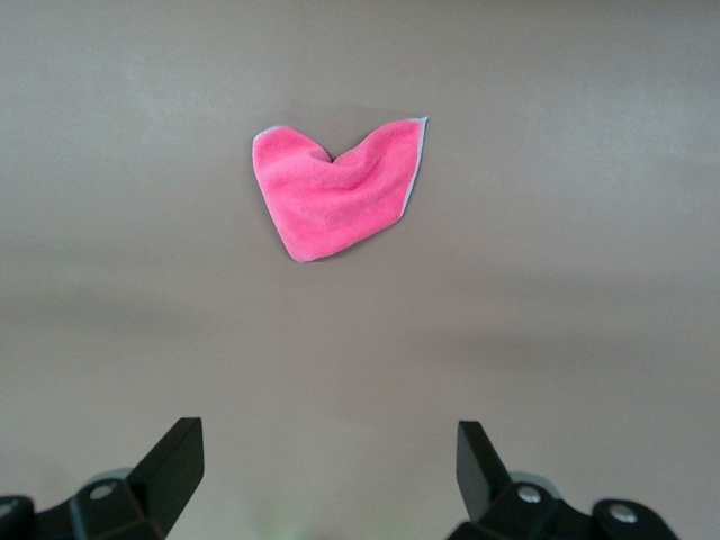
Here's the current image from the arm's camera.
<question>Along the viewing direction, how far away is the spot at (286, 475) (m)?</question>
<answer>0.648</answer>
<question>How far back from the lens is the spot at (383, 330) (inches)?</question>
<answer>23.4</answer>
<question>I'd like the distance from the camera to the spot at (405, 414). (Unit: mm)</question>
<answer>622</answer>
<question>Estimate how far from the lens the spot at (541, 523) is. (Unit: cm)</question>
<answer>9.4</answer>
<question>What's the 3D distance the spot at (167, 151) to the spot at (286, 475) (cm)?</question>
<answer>48.6</answer>
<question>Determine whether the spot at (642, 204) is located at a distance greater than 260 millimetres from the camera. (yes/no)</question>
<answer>Yes</answer>
